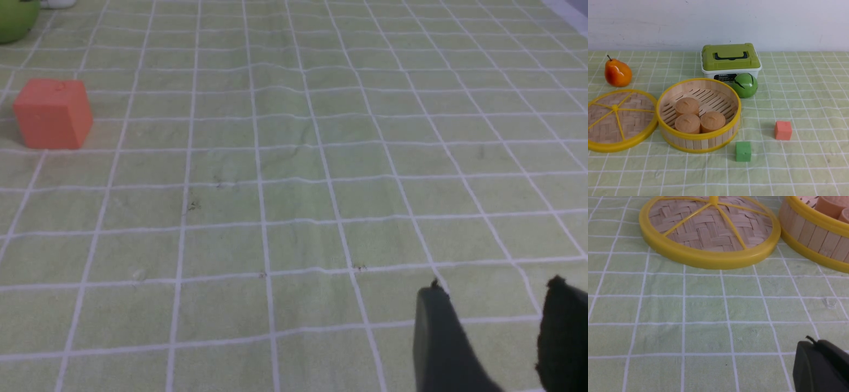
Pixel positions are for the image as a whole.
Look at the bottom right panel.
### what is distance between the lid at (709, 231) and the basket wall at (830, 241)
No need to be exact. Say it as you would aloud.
Six inches

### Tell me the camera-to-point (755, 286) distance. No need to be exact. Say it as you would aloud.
Twelve inches

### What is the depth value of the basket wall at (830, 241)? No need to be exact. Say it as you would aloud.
Twelve inches

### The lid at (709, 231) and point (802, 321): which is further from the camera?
The lid at (709, 231)

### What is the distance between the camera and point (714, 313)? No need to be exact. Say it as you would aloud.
Ten inches

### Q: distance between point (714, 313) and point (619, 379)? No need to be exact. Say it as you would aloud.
Four inches

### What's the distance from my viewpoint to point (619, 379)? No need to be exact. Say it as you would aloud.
Eight inches

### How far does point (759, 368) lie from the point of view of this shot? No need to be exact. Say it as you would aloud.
Nine inches

